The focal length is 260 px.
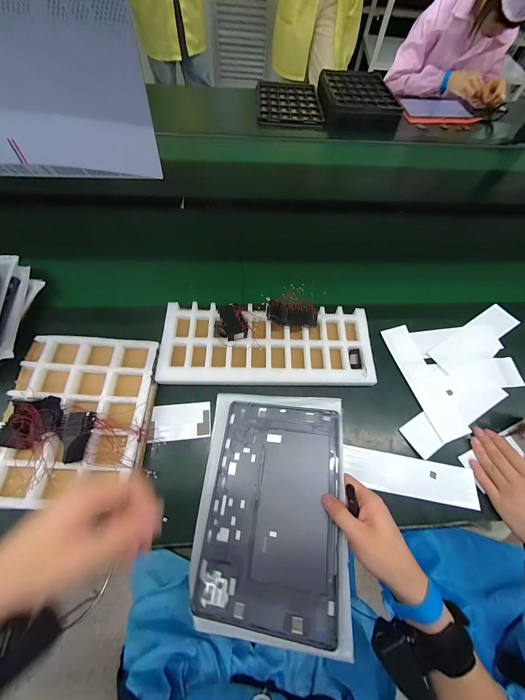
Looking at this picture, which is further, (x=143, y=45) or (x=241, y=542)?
(x=143, y=45)

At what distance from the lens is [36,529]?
7.90 inches

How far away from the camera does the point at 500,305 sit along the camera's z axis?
0.554 m

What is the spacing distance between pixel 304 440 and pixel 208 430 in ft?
0.508

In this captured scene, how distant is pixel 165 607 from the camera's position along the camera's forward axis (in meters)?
0.435

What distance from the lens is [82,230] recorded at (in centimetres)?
57.2

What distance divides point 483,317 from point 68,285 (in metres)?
0.845

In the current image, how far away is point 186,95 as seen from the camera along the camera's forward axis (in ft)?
5.429

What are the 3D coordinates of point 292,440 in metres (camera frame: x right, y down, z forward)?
(0.044, 0.132, 0.387)

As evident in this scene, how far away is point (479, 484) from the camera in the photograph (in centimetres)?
41.0

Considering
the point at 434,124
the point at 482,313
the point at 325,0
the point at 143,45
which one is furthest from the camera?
the point at 143,45

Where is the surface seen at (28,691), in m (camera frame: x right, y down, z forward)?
(-0.652, 0.951, 0.737)

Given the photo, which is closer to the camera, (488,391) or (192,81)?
(488,391)

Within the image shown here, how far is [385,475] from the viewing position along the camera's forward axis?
1.399 feet

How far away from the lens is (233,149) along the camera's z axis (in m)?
1.030

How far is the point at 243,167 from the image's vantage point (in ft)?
3.660

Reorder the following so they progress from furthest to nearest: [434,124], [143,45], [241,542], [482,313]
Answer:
[143,45] → [434,124] → [482,313] → [241,542]

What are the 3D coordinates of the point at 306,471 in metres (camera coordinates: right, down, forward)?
(0.061, 0.168, 0.366)

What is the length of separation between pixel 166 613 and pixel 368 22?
278.6 centimetres

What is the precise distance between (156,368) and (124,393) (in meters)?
0.070

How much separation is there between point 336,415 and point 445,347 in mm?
295

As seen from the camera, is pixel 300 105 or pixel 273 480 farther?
pixel 300 105

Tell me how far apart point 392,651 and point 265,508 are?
0.180 meters
